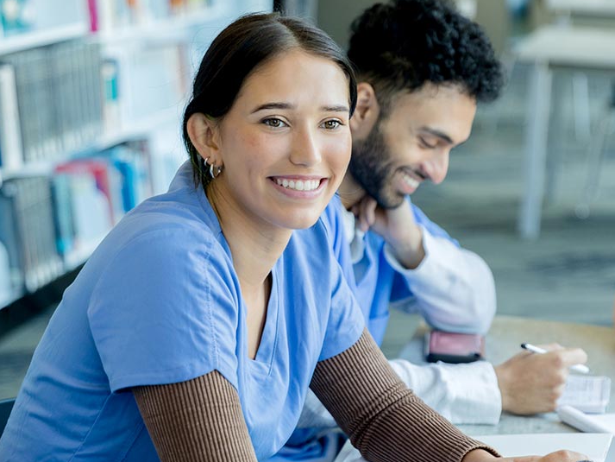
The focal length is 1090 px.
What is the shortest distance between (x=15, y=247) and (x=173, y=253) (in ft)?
8.66

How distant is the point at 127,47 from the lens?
14.8ft

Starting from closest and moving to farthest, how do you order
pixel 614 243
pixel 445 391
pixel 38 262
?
pixel 445 391
pixel 38 262
pixel 614 243

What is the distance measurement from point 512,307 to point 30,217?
1.89 m

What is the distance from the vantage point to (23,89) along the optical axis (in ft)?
11.8

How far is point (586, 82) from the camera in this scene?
8201 millimetres

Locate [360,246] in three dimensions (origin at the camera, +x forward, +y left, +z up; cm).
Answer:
(192, -9, -3)

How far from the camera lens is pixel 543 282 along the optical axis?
15.3 ft

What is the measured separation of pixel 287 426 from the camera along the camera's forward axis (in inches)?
55.7

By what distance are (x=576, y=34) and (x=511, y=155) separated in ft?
4.70

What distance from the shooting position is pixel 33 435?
1.29m

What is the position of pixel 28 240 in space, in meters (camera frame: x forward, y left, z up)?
(3.76, 0.98, -0.03)

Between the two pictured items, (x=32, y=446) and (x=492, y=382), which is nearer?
(x=32, y=446)

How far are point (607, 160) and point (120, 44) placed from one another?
11.9ft

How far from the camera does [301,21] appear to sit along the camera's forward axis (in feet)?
4.67

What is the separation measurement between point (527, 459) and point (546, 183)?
4.73m

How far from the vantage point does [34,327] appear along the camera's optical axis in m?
3.87

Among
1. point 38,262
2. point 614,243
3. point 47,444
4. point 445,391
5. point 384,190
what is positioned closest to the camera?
point 47,444

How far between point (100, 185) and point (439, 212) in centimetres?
213

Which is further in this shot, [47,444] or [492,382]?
[492,382]

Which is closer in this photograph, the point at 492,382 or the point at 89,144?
the point at 492,382

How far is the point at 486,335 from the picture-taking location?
2.00 meters

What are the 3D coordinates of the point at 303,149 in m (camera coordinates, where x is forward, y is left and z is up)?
(1.37, 0.01, 0.10)
